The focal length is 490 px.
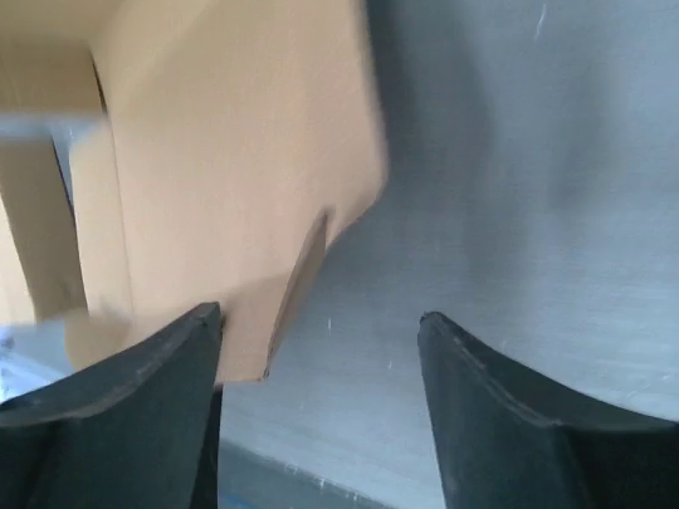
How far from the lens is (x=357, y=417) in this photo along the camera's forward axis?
0.329 meters

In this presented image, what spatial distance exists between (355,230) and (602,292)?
5.29 inches

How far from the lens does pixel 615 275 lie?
0.217m

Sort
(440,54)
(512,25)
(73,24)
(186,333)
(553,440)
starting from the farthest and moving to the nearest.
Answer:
(73,24) → (440,54) → (512,25) → (186,333) → (553,440)

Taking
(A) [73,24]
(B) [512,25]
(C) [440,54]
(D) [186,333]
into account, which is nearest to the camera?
(D) [186,333]

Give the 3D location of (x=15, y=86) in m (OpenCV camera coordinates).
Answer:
(-0.238, -0.124, 0.353)

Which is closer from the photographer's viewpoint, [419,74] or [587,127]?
[587,127]

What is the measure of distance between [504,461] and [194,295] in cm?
26.2

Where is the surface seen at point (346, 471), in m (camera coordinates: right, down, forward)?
(0.005, 0.155, 0.349)

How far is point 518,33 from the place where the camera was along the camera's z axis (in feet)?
0.710

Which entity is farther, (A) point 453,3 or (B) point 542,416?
(A) point 453,3

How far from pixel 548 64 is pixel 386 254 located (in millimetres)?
126

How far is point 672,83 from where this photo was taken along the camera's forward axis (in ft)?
0.621

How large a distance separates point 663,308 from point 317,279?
0.189 metres

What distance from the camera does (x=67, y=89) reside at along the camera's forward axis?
0.380 metres

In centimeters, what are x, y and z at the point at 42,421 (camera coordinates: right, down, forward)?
(-3.7, 2.1, 6.0)

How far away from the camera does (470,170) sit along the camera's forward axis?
0.244 metres

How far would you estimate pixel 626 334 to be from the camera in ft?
0.720

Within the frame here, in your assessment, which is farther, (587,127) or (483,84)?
(483,84)

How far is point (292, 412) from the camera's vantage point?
0.368 meters

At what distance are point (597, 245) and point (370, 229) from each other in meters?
0.119

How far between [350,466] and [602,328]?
0.660 feet

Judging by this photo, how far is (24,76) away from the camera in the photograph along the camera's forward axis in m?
0.358
